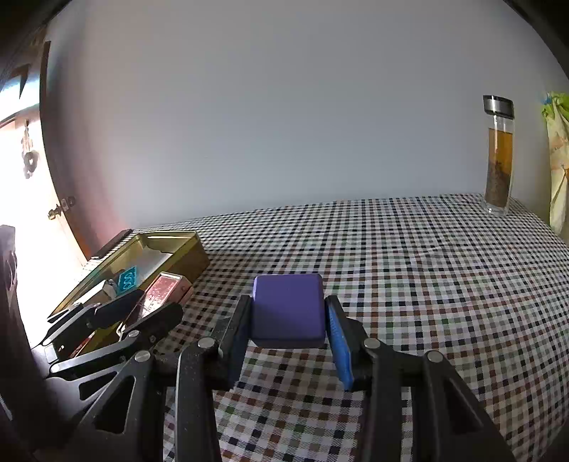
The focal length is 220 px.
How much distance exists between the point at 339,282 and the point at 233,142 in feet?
1.132

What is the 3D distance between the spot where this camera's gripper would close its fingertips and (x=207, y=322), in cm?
12.5

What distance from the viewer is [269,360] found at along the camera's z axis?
0.160m

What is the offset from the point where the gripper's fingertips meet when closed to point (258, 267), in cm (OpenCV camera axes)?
(-3.7, -0.6, 14.9)

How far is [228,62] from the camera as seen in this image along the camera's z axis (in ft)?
1.002

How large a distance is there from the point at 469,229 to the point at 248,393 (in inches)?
13.78

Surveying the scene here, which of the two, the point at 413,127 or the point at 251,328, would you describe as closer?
the point at 251,328

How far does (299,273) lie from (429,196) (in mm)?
317

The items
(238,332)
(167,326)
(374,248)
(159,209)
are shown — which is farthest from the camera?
(159,209)

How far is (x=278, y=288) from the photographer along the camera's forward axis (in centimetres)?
11.3

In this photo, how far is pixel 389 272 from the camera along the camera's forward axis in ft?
0.706

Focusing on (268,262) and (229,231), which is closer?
(268,262)

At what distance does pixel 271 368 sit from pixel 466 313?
7.16 inches

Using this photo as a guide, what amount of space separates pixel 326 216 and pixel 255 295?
0.274 metres

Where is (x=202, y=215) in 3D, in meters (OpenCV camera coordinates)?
(-0.213, -0.073, 0.519)

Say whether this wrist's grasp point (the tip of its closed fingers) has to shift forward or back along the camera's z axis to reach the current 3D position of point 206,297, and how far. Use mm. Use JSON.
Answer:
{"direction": "forward", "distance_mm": 114}

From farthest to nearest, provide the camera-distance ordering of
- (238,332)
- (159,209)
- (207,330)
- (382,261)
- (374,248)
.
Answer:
(159,209) → (374,248) → (382,261) → (207,330) → (238,332)

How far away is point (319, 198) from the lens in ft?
1.394

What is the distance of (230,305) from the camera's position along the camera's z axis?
0.743 ft

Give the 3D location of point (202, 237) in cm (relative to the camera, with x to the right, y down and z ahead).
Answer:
(-16.1, -1.2, 39.6)

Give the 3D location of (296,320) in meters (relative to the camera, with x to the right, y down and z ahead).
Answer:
(0.005, 0.037, 0.101)

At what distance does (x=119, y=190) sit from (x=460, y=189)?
3.075 feet

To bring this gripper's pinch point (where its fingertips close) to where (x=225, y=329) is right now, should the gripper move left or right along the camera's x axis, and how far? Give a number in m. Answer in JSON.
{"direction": "left", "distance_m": 0.026}

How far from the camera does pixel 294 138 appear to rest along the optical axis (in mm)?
373

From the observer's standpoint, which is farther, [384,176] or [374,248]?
[384,176]

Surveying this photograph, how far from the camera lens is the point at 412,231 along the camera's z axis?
27.4 centimetres

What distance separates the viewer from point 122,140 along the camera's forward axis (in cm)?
44.5
